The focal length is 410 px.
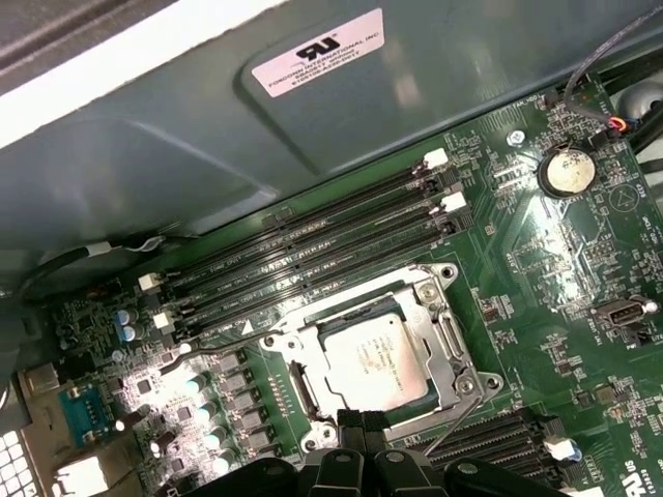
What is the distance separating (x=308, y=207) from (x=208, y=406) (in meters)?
0.113

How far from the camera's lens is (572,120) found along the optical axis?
0.186 m

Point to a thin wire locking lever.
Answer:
(452, 429)

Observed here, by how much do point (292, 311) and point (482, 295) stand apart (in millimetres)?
91

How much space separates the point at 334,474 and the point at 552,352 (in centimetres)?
13.6

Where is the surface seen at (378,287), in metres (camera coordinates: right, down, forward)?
(0.023, 0.016, 0.197)

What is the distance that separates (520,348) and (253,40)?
0.573 feet

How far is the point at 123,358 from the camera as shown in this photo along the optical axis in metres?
0.219

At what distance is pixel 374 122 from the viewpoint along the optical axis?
0.498 feet

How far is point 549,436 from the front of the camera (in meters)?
0.174

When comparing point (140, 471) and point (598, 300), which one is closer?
point (598, 300)

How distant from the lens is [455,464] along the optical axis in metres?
0.101

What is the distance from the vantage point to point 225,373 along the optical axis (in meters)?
0.210

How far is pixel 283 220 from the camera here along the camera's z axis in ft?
0.671

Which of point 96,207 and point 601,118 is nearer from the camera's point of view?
point 96,207

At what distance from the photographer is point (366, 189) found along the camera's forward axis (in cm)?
19.6

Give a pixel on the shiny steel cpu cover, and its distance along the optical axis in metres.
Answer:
(440, 324), 0.189 metres

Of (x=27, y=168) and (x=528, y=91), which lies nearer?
(x=27, y=168)

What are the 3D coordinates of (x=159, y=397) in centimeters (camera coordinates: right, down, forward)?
(-9.2, 7.6, 21.7)
